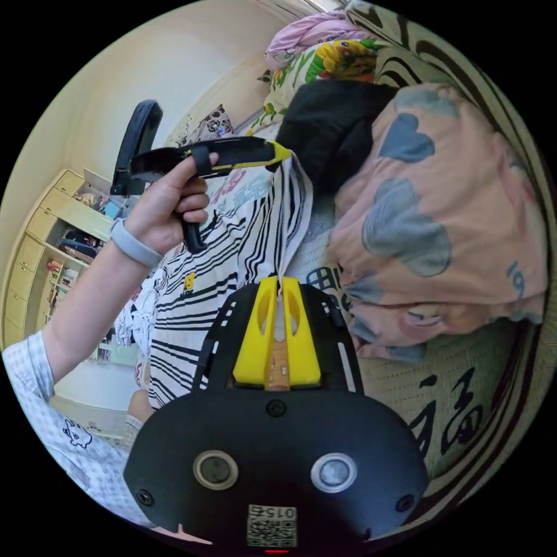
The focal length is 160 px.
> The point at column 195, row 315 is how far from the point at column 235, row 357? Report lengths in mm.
about 329 mm
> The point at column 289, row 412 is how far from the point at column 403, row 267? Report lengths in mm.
about 98 mm
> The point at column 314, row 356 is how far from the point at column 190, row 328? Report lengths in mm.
about 359 mm
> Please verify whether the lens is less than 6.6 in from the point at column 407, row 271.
yes
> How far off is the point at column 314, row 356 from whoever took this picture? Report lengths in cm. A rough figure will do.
about 7 cm
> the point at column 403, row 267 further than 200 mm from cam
no
